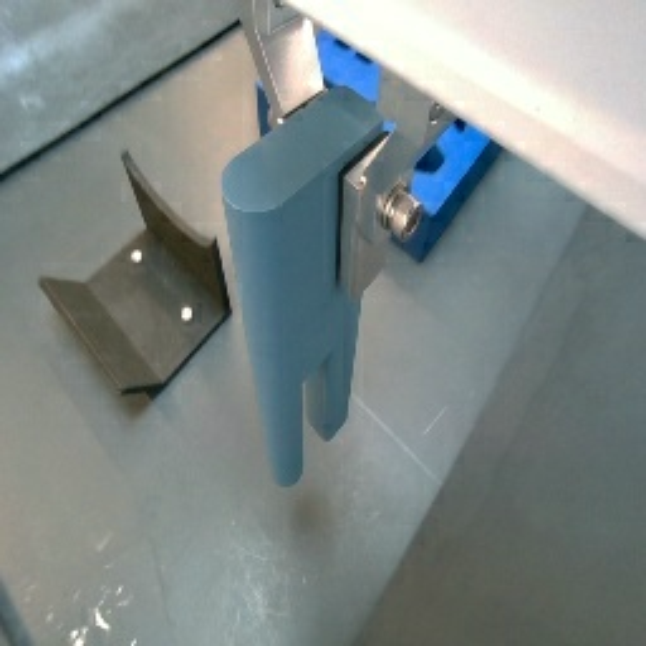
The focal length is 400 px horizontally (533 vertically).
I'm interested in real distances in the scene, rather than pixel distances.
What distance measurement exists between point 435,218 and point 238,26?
401 millimetres

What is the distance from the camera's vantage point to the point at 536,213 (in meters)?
0.421

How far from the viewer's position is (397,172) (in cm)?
11.3

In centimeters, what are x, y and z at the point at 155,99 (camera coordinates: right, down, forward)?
(-20.3, -21.2, 49.5)

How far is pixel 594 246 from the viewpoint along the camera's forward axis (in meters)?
0.367

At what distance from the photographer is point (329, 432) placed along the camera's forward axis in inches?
9.05

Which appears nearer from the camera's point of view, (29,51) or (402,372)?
(402,372)

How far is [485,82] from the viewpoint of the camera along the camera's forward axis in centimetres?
6.9

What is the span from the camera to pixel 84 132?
46.5 cm

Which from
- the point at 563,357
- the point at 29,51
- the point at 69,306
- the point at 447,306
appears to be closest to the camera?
the point at 563,357

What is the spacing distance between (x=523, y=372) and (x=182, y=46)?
1.672 feet

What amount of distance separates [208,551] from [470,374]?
0.235m

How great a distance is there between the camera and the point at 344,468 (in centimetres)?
30.2

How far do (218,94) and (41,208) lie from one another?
0.227 metres

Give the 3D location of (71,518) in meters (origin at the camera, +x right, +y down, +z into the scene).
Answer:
(-0.176, 0.106, 0.282)

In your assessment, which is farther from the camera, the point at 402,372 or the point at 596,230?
the point at 596,230

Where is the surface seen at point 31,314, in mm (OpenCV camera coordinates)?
(-259, -6, 356)

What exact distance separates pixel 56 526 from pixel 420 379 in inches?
11.42

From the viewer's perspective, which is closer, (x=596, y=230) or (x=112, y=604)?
(x=112, y=604)

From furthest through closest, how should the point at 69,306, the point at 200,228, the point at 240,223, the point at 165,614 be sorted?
the point at 200,228 > the point at 69,306 > the point at 165,614 > the point at 240,223

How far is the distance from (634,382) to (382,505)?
17.5 cm

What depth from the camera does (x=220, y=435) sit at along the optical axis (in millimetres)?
311

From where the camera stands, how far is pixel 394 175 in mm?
113
